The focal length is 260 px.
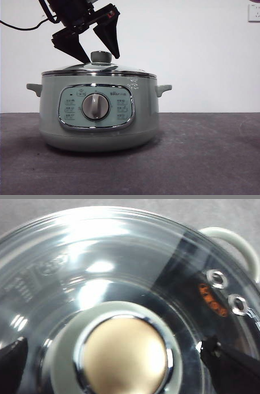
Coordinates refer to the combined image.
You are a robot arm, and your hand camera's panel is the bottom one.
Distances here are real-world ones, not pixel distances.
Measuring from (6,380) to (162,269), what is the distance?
0.514 ft

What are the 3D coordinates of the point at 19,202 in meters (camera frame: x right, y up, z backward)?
(-0.153, 0.131, -0.353)

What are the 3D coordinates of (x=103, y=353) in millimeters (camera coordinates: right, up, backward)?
(-12, -27, -121)

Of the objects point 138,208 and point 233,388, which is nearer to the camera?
point 233,388

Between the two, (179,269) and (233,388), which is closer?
(233,388)

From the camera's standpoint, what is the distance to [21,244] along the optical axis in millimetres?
184

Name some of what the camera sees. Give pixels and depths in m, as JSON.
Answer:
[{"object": "knob", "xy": [124, 363], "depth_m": 0.121}]

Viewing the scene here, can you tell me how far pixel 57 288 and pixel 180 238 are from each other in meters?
0.11

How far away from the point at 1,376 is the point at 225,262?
181 mm

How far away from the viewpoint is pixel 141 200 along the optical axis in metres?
0.39

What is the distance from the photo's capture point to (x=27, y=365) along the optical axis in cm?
20.2

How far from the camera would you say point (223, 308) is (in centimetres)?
21.8

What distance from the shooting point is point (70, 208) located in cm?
36.2

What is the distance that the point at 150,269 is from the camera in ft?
0.75

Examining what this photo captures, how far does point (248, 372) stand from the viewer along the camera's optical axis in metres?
0.10

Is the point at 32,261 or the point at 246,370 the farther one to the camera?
the point at 32,261

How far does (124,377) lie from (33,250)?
122mm

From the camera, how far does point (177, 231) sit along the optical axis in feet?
0.70
